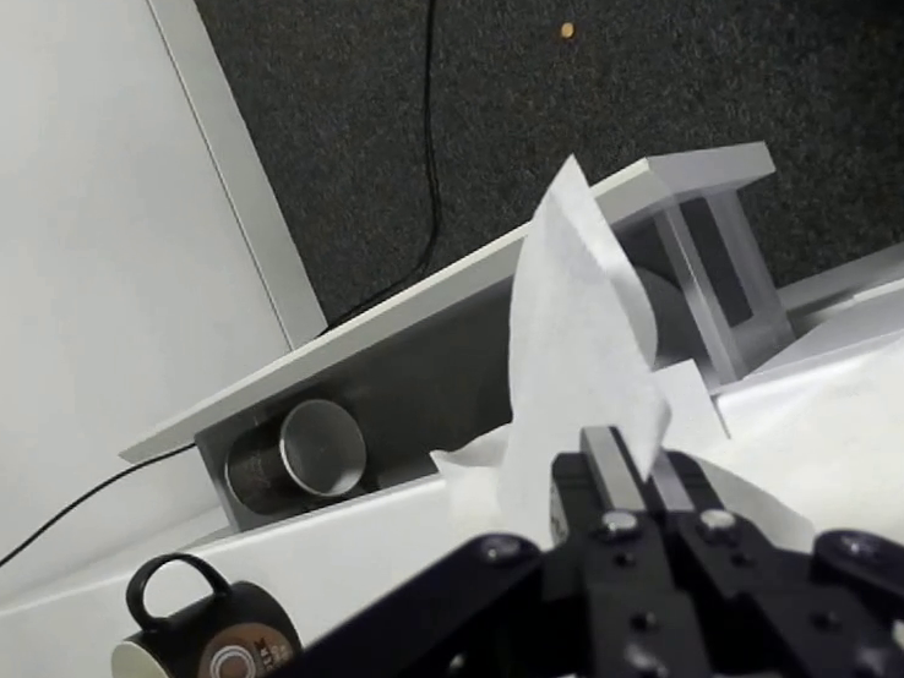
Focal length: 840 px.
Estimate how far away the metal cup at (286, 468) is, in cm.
75.7
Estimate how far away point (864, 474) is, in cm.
29.8
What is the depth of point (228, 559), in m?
0.585
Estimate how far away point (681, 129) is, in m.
1.223
